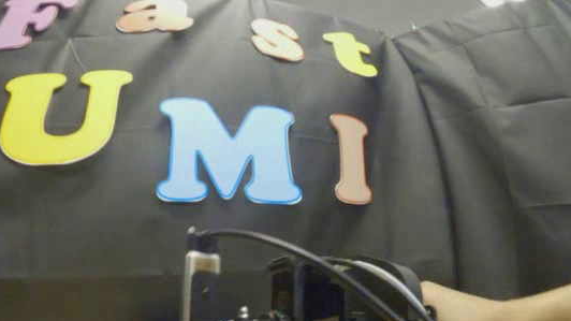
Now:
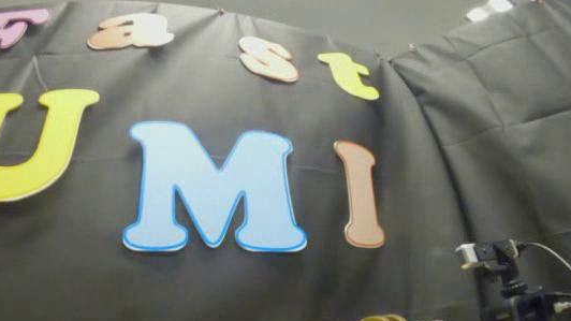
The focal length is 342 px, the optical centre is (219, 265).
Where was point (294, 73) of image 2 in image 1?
[300, 53]
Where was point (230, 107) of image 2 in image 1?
[243, 85]
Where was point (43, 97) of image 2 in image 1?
[84, 77]
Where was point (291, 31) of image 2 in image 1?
[299, 12]
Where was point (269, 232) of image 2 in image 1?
[272, 188]
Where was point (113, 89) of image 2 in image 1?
[143, 69]
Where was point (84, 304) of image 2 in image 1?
[126, 243]
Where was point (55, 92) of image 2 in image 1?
[94, 73]
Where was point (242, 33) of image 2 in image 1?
[254, 16]
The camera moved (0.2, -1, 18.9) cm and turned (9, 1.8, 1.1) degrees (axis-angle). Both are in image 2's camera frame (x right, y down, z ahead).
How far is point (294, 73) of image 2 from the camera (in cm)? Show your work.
In image 1: (300, 53)
Lens distortion: too large to triangulate
Estimated depth ≈ 89.8 cm
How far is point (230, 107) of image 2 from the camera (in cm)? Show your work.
In image 1: (243, 85)
Lens distortion: too large to triangulate
Estimated depth ≈ 77.6 cm
